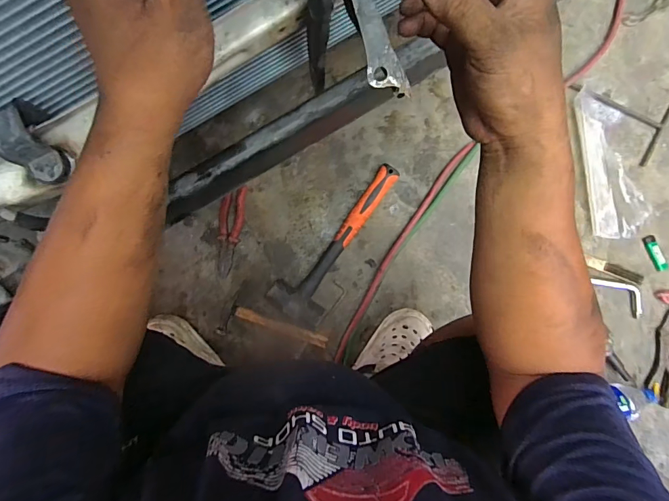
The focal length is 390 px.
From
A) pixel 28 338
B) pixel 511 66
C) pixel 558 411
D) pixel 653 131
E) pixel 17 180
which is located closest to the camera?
pixel 511 66

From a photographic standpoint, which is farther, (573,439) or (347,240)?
(347,240)

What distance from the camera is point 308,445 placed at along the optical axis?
296 mm

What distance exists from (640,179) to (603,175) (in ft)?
0.255

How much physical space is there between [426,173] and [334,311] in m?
0.362

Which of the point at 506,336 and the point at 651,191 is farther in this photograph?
the point at 651,191

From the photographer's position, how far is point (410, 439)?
0.321 metres

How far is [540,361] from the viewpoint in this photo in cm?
35.5

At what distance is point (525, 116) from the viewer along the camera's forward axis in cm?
26.3

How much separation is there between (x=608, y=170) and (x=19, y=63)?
979 millimetres

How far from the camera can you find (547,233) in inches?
12.15

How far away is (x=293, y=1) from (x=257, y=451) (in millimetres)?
392

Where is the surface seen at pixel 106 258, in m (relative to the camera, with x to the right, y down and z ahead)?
(-0.160, 0.005, 0.276)

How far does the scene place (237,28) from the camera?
1.171 ft

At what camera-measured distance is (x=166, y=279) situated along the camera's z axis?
854mm

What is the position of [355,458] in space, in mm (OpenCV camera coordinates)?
(17, 167, 315)

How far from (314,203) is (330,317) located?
250 mm

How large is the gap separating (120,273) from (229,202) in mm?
576

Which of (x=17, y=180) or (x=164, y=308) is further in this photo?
(x=164, y=308)

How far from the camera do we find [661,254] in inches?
32.77

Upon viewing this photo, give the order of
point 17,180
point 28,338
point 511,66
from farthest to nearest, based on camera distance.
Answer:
point 17,180, point 28,338, point 511,66

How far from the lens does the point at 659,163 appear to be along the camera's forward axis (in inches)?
32.49

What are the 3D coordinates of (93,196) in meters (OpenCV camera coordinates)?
(-0.158, -0.035, 0.257)
